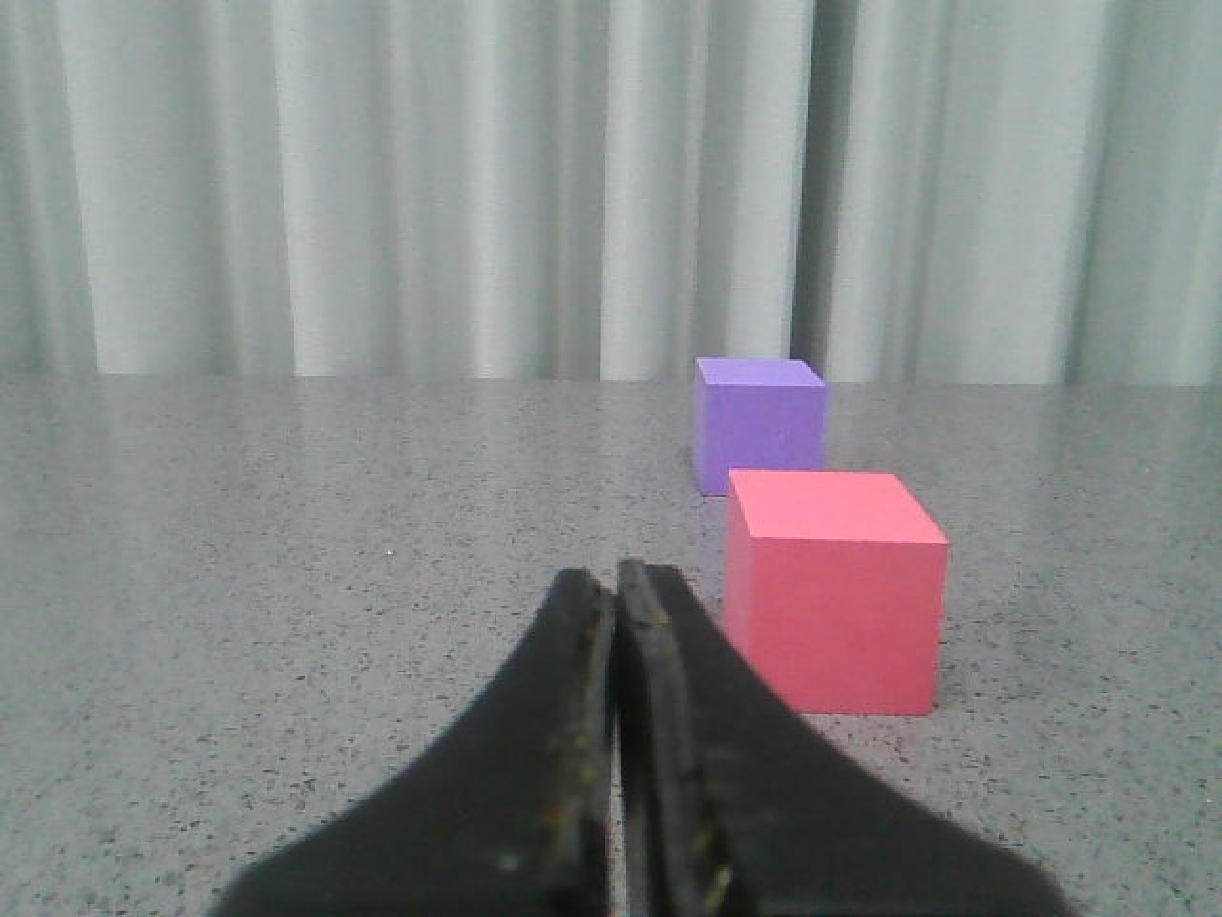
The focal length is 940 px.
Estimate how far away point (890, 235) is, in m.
0.69
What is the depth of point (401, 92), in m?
0.67
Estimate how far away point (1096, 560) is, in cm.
42.3
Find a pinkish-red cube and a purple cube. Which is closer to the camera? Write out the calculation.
Pinkish-red cube: at (833, 553), depth ≈ 29.0 cm
Purple cube: at (760, 409), depth ≈ 47.2 cm
Compare the depths: 29.0 < 47.2
Answer: pinkish-red cube
